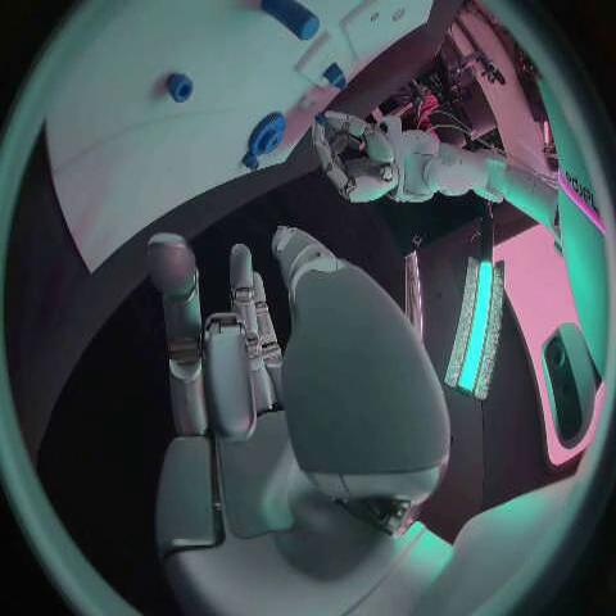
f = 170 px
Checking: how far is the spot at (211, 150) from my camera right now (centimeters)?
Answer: Maybe 14.1 cm.
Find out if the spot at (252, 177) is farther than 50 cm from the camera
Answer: no
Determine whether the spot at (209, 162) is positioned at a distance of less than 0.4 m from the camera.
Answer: yes
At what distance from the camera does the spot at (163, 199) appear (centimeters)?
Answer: 13.3 cm or so.
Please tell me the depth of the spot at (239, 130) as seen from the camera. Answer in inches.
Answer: Around 5.8 in.
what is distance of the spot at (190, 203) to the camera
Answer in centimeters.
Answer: I'd estimate 18.7 cm.
